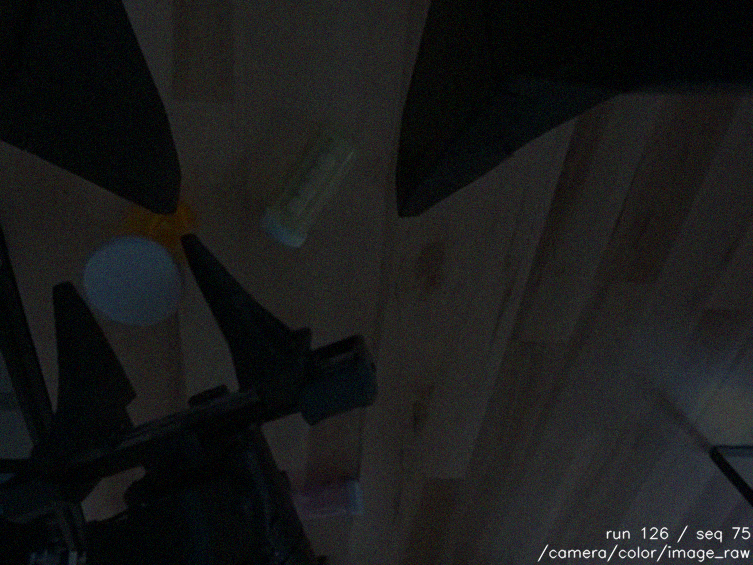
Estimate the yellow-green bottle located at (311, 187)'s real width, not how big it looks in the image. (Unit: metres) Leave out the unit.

0.024

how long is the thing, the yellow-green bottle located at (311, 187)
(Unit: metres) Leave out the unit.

0.066

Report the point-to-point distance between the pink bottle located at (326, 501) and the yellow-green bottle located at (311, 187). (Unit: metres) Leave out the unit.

0.257

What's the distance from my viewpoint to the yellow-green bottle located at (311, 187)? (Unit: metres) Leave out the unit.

0.283

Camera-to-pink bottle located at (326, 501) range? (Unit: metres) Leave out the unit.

0.402

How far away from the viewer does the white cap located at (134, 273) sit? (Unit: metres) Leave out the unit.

0.231

